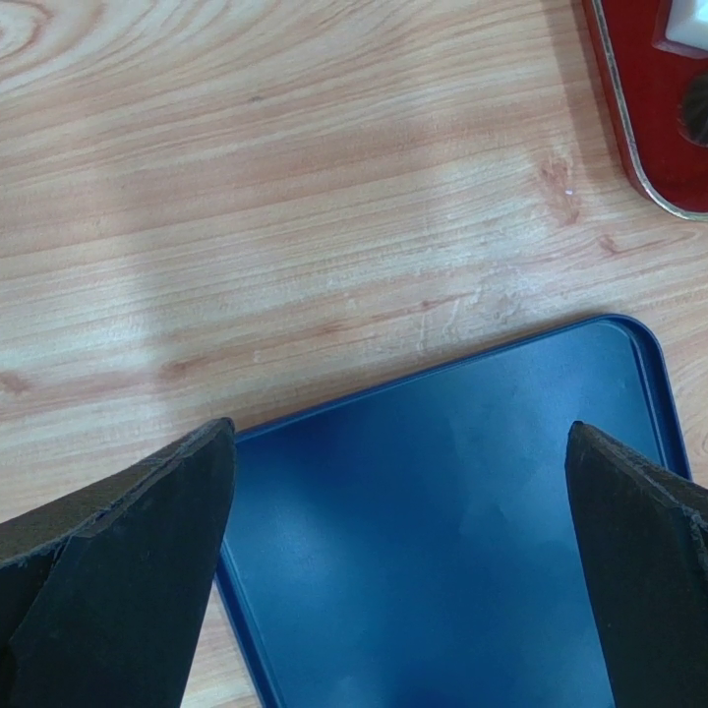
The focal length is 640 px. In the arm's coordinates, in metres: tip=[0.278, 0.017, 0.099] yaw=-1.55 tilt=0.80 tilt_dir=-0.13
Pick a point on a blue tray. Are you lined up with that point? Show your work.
Blue tray: pixel (405, 586)
Where the gripper would land if it went straight down: (364, 389)
Error right in the picture ≈ 0.017 m
Error up in the picture ≈ -0.080 m
Picture right, in the arm's axes = (cos(yaw), sin(yaw)) = (cos(-1.55), sin(-1.55)) = (0.021, -1.000)
Picture up, in the arm's axes = (-sin(yaw), cos(yaw)) = (1.000, 0.021)
Move = error right × picture right + error up × picture up = 0.017 × (0.021, -1.000) + (-0.080) × (1.000, 0.021) = (-0.080, -0.019) m
Goal = tip + move = (0.278, 0.017) + (-0.080, -0.019) = (0.198, -0.002) m
Distance to move = √((-0.080)² + (-0.019)²) = 0.082 m
Lined up (within 0.02 m)? 0.082 ≥ 0.02, so no
